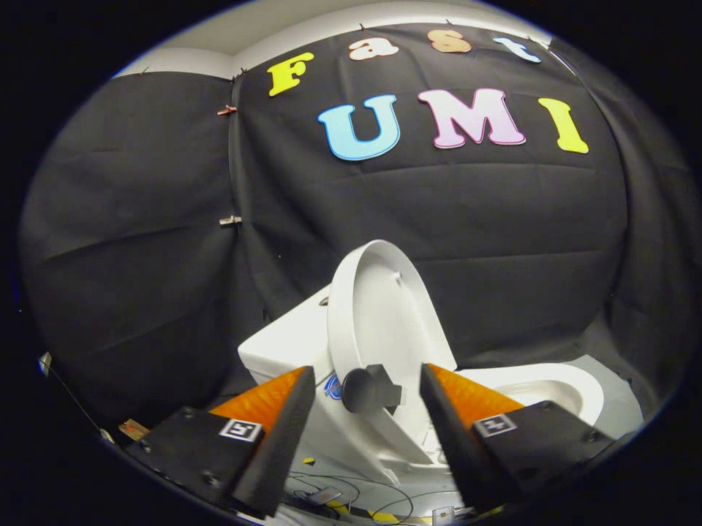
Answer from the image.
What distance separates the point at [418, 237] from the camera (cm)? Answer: Approximately 81.3cm
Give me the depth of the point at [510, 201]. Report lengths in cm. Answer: Approximately 66.2cm
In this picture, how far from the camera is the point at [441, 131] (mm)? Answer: Approximately 690mm
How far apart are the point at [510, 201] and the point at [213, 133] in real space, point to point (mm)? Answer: Approximately 1395mm
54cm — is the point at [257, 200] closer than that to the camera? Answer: Nope
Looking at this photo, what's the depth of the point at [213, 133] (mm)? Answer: Approximately 918mm
